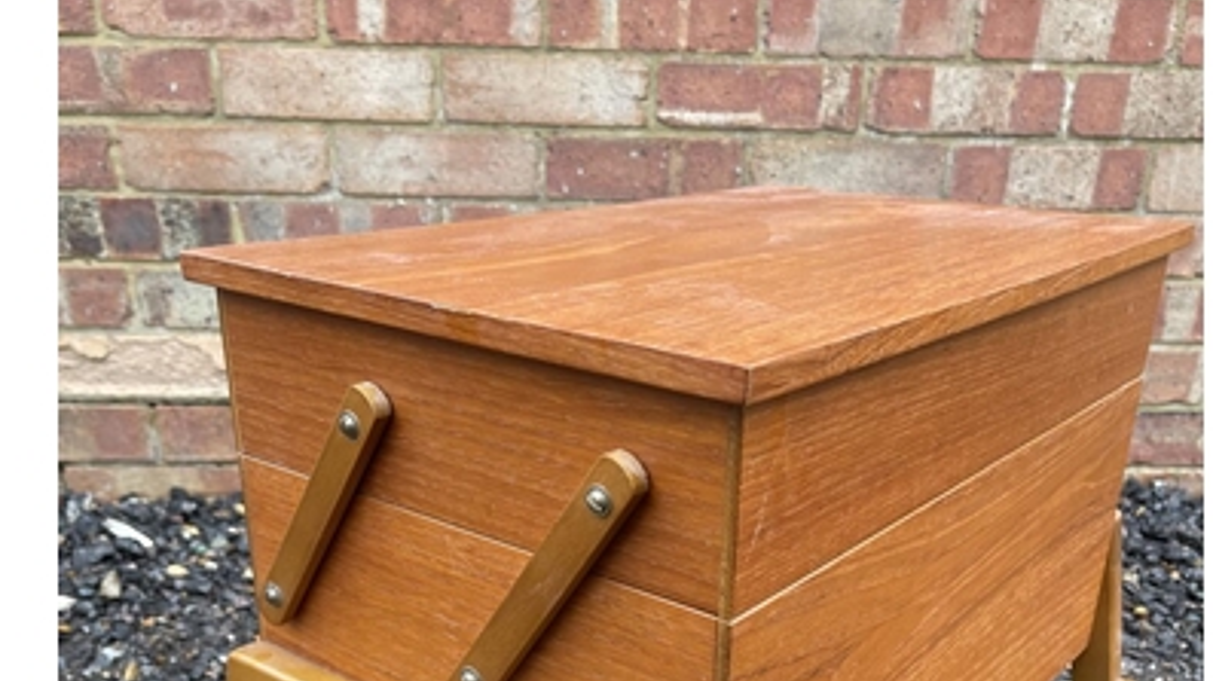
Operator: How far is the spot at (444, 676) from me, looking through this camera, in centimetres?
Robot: 85.3 centimetres
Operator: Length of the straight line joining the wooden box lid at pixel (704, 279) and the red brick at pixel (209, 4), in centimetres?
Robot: 86.1 centimetres
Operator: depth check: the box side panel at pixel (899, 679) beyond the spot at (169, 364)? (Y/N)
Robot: N
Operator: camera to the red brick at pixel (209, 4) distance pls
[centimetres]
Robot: 151.6 centimetres
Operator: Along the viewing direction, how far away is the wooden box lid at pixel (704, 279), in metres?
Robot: 0.837 metres
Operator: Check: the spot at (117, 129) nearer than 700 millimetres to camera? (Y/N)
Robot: N
